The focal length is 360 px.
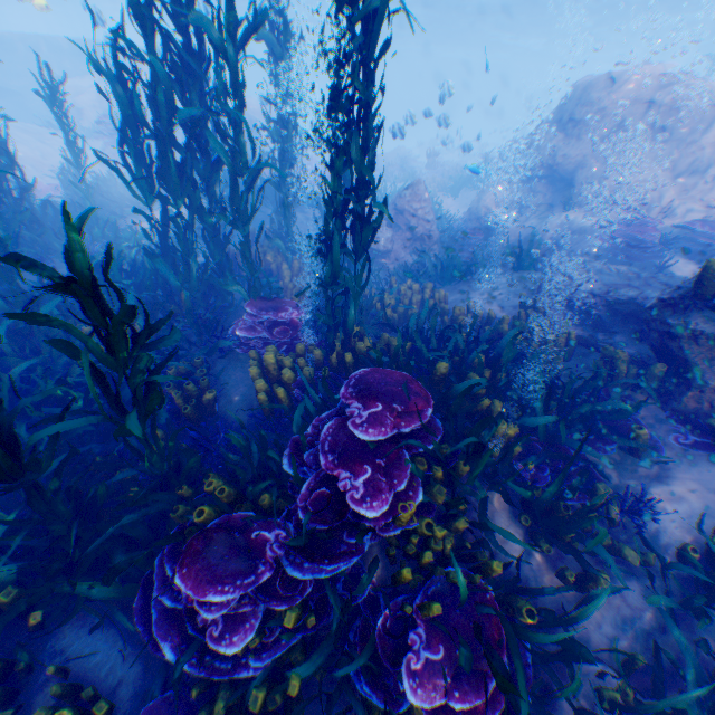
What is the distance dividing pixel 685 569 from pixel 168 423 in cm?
576

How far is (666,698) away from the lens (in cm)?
274

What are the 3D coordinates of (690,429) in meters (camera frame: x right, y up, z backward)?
(4.25, -0.92, -4.55)

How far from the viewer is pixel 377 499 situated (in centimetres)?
296

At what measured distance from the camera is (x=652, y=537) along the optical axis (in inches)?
154

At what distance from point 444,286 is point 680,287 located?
5374 millimetres

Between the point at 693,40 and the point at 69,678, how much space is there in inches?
2510

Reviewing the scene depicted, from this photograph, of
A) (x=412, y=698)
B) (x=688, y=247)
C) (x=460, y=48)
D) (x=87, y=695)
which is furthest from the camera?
(x=460, y=48)

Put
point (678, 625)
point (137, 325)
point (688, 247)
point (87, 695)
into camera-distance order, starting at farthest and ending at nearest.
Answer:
point (688, 247) > point (137, 325) > point (678, 625) > point (87, 695)

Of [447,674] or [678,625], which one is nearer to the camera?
[447,674]

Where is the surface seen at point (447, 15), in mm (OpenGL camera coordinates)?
(9253, 35230, -36781)

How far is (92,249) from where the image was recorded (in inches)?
330

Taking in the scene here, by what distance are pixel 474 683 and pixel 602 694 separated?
1.19 metres

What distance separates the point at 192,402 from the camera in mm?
5012

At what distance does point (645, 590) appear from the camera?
3654 mm

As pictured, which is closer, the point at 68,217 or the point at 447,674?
the point at 68,217

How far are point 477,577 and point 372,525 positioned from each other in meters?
1.01

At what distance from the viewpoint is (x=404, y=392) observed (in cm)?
378

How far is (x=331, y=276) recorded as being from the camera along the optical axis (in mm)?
4770

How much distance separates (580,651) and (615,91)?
47.3ft

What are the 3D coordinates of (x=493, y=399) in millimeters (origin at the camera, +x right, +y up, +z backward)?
(1660, -512, -4371)

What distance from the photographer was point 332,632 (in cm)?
302

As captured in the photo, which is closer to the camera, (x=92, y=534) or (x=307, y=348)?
(x=92, y=534)
